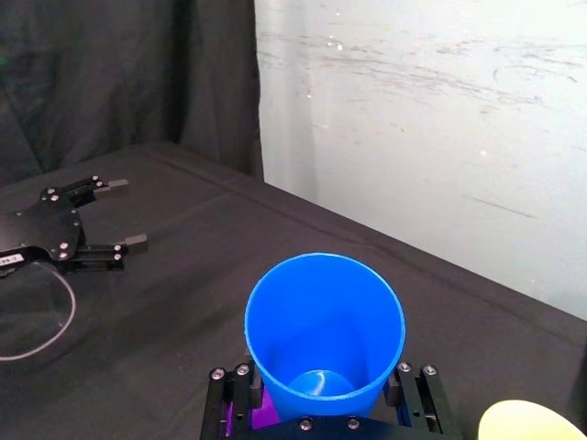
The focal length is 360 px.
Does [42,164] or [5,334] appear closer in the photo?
[5,334]

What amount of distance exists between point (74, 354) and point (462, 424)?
36.2 cm

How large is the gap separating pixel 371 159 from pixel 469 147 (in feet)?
0.695

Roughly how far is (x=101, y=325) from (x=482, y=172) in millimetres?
626

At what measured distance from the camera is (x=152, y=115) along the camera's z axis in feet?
2.639

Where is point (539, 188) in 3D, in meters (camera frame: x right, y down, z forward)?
(0.393, -0.061, 0.581)

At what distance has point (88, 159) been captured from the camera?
2.449ft

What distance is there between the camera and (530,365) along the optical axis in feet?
1.089

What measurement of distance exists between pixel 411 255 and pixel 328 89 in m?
0.475

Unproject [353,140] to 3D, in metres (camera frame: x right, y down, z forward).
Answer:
(0.125, -0.190, 0.804)

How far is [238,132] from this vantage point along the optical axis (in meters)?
0.852

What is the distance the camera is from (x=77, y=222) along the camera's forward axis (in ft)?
1.081

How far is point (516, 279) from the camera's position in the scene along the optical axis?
67.3cm

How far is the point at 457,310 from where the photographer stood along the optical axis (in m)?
0.388

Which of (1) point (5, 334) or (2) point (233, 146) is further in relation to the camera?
(2) point (233, 146)

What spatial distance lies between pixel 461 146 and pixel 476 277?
305 mm

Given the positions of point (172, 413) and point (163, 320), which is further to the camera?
point (163, 320)

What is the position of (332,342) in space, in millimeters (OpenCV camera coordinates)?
(18, 59, 182)

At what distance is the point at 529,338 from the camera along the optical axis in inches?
13.98

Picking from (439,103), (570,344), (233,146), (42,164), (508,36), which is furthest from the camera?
(233,146)

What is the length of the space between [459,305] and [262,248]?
248mm

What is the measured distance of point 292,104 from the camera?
0.884m

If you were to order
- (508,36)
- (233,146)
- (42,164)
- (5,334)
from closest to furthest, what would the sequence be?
1. (5,334)
2. (508,36)
3. (42,164)
4. (233,146)
